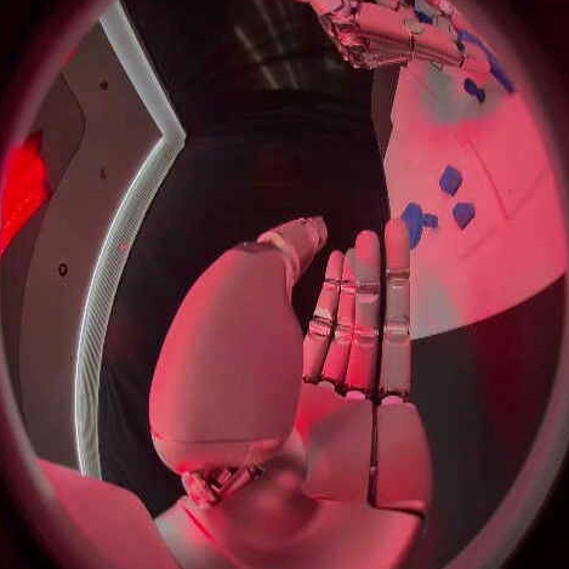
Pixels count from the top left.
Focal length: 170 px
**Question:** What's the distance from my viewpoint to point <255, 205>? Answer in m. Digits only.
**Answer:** 0.912

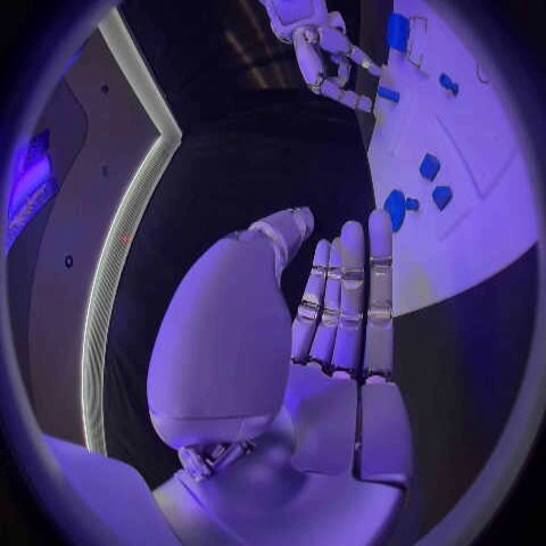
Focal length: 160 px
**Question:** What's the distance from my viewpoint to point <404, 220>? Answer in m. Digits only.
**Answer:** 0.188

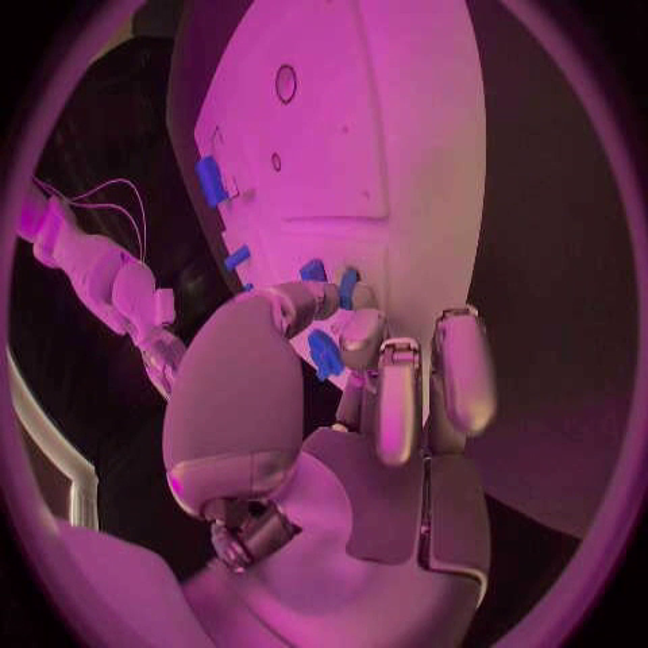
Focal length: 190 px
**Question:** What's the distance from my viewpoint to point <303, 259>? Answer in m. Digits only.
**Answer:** 0.171

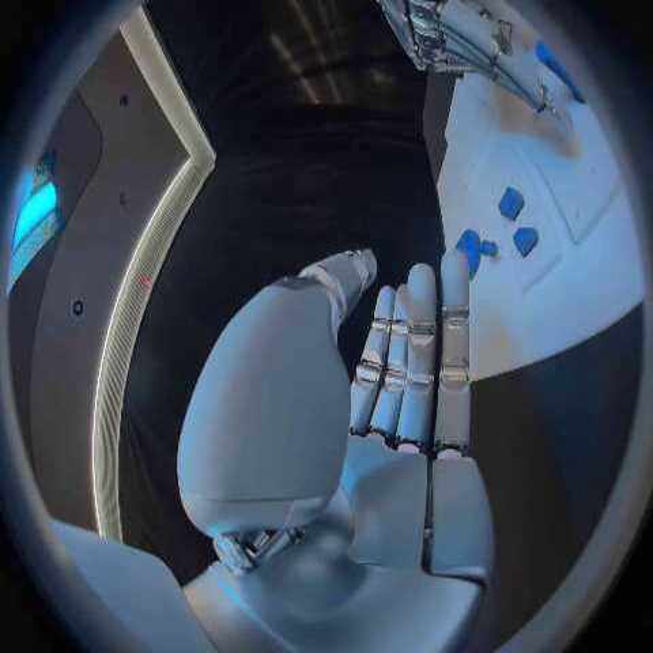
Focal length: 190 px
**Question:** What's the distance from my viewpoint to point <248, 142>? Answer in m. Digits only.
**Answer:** 1.310

